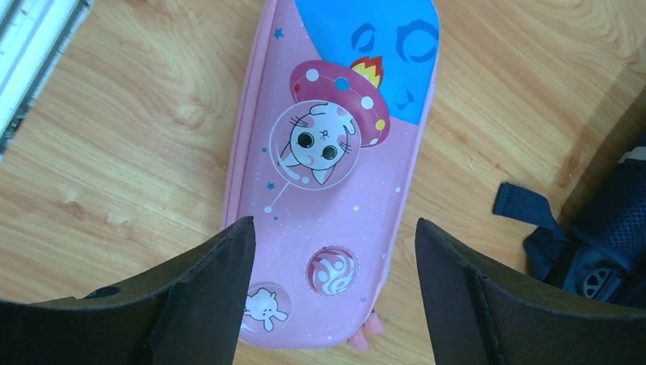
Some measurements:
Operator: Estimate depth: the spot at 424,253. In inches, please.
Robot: approximately 5.2 in
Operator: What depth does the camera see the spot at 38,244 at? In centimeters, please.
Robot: approximately 20.3 cm
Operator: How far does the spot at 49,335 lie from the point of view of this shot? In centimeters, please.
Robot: approximately 4.7 cm
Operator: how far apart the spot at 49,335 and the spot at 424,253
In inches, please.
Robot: approximately 4.4 in
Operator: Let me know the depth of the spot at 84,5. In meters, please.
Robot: approximately 0.182 m
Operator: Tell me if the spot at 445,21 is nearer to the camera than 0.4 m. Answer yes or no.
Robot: yes
